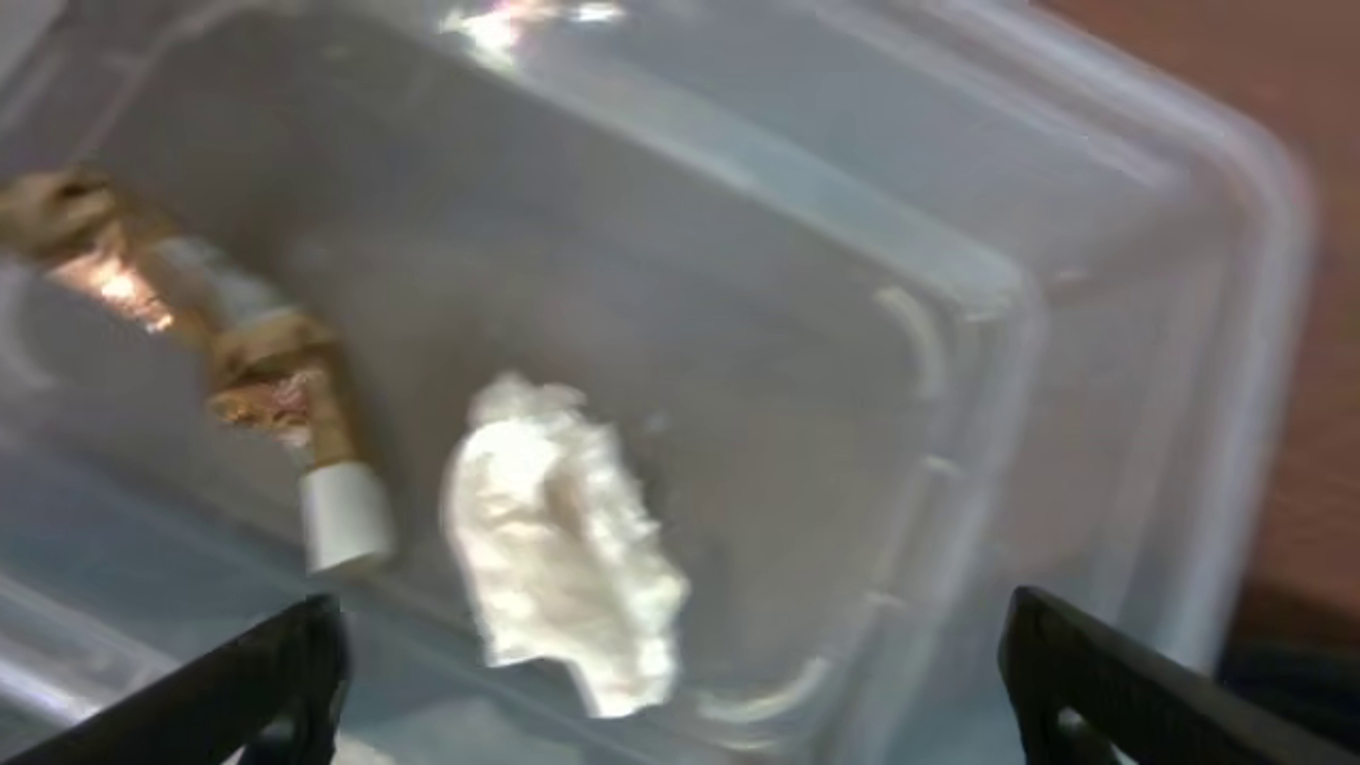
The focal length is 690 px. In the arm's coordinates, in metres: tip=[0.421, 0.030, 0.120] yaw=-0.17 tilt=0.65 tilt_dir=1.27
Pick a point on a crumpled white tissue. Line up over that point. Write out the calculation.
Crumpled white tissue: at (564, 540)
Where the gripper would land: (650, 586)
Offset right in the picture ≈ -0.020 m
Offset up in the picture ≈ 0.009 m
Picture right, in the arm's axes = (cos(yaw), sin(yaw)) = (cos(-0.17), sin(-0.17)) = (0.986, -0.169)
Picture up, in the arm's axes = (-sin(yaw), cos(yaw)) = (0.169, 0.986)
Move = offset right * picture right + offset up * picture up = -0.020 * (0.986, -0.169) + 0.009 * (0.169, 0.986) = (-0.018, 0.012) m
Target = tip + move = (0.421, 0.030) + (-0.018, 0.012) = (0.403, 0.042) m
Length of the move = sqrt((-0.018)^2 + 0.012^2) = 0.022 m
Lined up to begin with (within 0.02 m)? 0.022 >= 0.02, so no
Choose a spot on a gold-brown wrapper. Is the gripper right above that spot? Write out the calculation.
Gold-brown wrapper: at (192, 319)
Where the gripper would land: (650, 586)
Offset right in the picture ≈ -0.123 m
Offset up in the picture ≈ 0.066 m
Picture right, in the arm's axes = (cos(yaw), sin(yaw)) = (cos(-0.17), sin(-0.17)) = (0.986, -0.169)
Picture up, in the arm's axes = (-sin(yaw), cos(yaw)) = (0.169, 0.986)
Move = offset right * picture right + offset up * picture up = -0.123 * (0.986, -0.169) + 0.066 * (0.169, 0.986) = (-0.110, 0.086) m
Target = tip + move = (0.421, 0.030) + (-0.110, 0.086) = (0.311, 0.116) m
Length of the move = sqrt((-0.110)^2 + 0.086^2) = 0.140 m
Lined up (within 0.02 m)? 0.140 >= 0.02, so no
